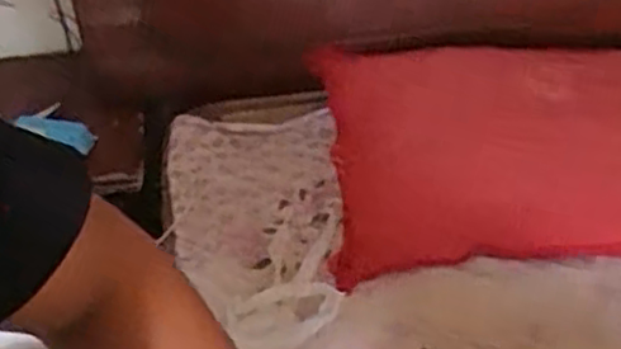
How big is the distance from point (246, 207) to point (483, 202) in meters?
0.361

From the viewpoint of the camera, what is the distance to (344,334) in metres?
1.080

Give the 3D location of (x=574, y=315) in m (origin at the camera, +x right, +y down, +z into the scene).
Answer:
(0.354, 0.189, 1.084)

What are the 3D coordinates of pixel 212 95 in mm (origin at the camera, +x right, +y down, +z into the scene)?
(-183, -147, 1567)

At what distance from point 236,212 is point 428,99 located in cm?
34.5

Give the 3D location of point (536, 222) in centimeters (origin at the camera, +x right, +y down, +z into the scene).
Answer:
(34.0, 7.2, 122.2)

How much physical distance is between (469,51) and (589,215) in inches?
12.07

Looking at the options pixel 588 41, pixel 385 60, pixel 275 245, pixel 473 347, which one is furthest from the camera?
pixel 588 41

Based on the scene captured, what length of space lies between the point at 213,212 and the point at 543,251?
49.2cm

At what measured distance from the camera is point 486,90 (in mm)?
1240

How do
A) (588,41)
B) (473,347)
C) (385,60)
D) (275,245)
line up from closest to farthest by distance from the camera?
1. (473,347)
2. (275,245)
3. (385,60)
4. (588,41)

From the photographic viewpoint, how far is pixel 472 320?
3.569 feet

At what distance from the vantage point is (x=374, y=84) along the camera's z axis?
1346mm

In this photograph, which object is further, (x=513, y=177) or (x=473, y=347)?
(x=513, y=177)

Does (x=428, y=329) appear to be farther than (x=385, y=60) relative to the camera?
No

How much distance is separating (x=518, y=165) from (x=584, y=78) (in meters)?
0.169

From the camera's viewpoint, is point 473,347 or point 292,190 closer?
point 473,347

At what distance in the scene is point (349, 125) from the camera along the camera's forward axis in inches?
53.58

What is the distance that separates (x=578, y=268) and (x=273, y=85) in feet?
2.201

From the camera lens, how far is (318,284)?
110.1 centimetres

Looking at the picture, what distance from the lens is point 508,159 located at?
123.2 cm

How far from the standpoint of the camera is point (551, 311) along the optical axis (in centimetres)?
109.3

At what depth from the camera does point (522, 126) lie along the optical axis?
4.009ft
